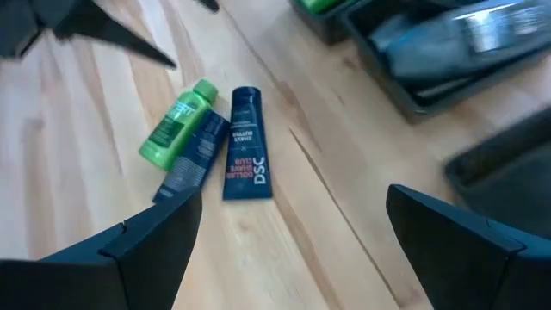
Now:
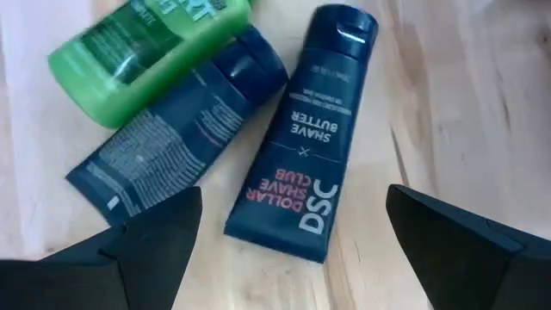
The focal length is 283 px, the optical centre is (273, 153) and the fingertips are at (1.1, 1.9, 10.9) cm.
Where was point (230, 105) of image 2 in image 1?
[208, 140]
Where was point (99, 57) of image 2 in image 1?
[156, 142]
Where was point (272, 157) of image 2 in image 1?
[231, 155]
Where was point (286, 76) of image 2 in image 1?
[228, 122]
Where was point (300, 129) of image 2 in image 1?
[237, 139]
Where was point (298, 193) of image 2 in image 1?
[248, 167]
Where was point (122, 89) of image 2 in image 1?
[167, 150]
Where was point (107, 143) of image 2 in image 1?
[166, 177]
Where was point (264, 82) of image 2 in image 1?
[219, 127]
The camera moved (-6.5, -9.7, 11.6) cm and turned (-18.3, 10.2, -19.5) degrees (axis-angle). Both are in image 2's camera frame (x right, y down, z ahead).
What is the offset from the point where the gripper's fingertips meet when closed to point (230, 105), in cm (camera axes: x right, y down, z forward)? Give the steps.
Same point in image 1: (208, 140)
Lens distortion: small
Corrected for the turn = (208, 140) rotated by (18.3, -10.2, 19.5) degrees = (171, 8)
Parallax in y = 8 - 105 = -97 px
Pixels from centre = 8 - 153 = -145 px
Depth = (focal length · move down - pixels from centre · move ahead) / parallax = (283 · (-9.7) - (-145) · 11.6) / (-97) = (-2745.1 - (-1682)) / (-97) = -1063.1 / (-97) = 11.0 cm
Right of the camera = (x - centre x) · depth / focal length = (230 - 273) · 11.0 / 283 = -1.7 cm
Down from the camera = (y - centre y) · depth / focal length = (105 - 153) · 11.0 / 283 = -1.9 cm
From the fingertips = (right, down, depth) - fingertips = (-1.7, -1.9, 11.0) - (1.1, 1.9, 10.9) = (-2.8, -3.8, 0.1) cm
Is that point where the fingertips would close? no
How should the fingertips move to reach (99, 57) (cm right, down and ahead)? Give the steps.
Same point in image 1: (156, 142)
Lens distortion: small
Corrected for the turn = (156, 142) rotated by (18.3, -10.2, 19.5) degrees = (107, -15)
Parallax in y = -15 - 57 = -72 px
Pixels from centre = -15 - 153 = -168 px
Depth = (focal length · move down - pixels from centre · move ahead) / parallax = (283 · (-9.7) - (-168) · 11.6) / (-72) = (-2745.1 - (-1948.8)) / (-72) = -796.3 / (-72) = 11.1 cm
Right of the camera ≈ -7.0 cm
Down from the camera ≈ -3.8 cm
From the fingertips = (right, down, depth) - fingertips = (-7.0, -3.8, 11.1) - (1.1, 1.9, 10.9) = (-8.1, -5.7, 0.2) cm
Is that point where the fingertips would close? no
